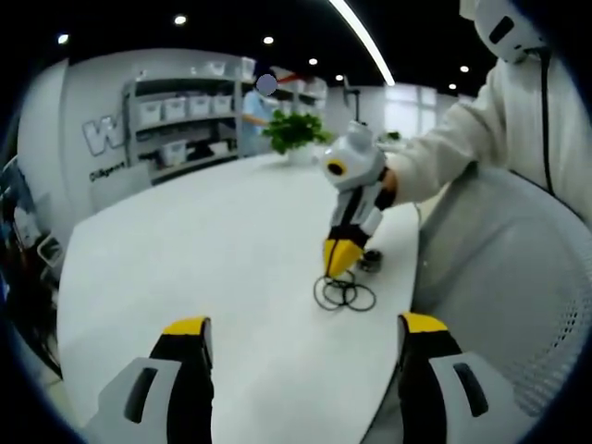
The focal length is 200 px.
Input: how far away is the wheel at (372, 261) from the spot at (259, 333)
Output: 17.9 centimetres.
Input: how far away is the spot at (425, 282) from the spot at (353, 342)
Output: 19.3 centimetres.
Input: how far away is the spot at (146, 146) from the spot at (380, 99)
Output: 509.9 centimetres.
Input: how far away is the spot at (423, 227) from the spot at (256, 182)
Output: 58.4 centimetres.
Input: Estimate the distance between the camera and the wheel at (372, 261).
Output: 26.6 centimetres.
